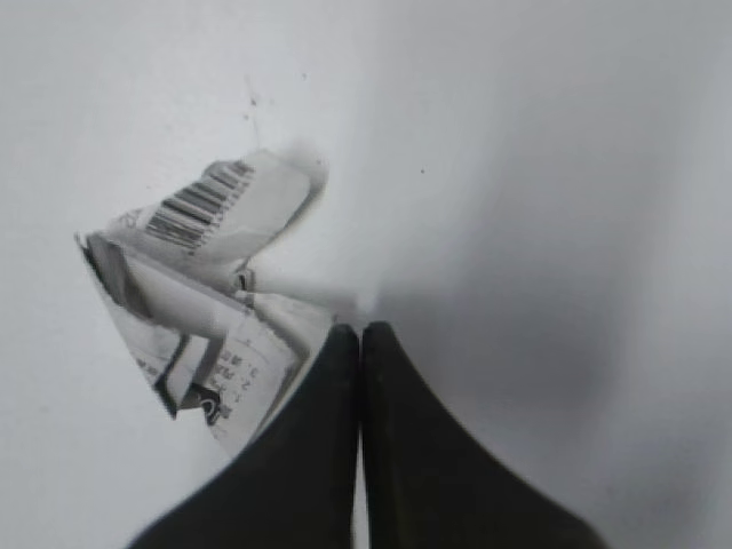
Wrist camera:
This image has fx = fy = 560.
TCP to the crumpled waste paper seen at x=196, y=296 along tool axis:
33 mm
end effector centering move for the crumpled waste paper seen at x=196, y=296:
Left by 44 mm, up by 1 mm
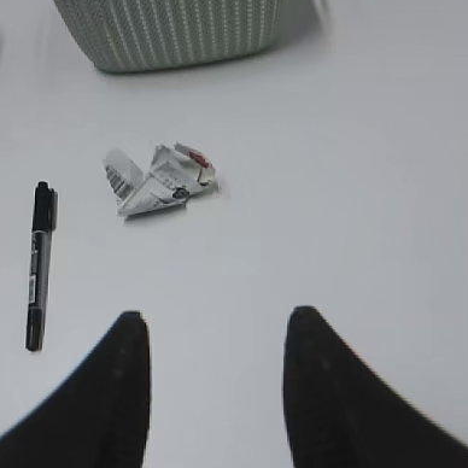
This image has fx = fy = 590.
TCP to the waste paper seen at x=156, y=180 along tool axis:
311 mm
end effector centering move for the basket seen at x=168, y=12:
Left by 32 mm, up by 38 mm
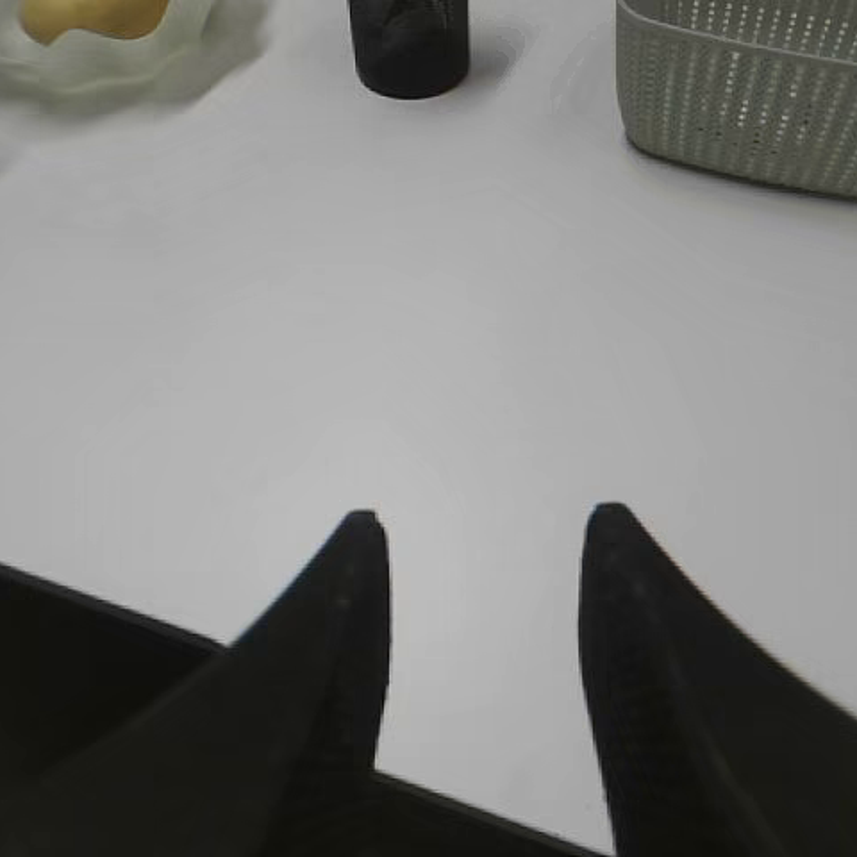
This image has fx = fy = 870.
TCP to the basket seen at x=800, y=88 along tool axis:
375 mm
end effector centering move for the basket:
Right by 167 mm, up by 30 mm
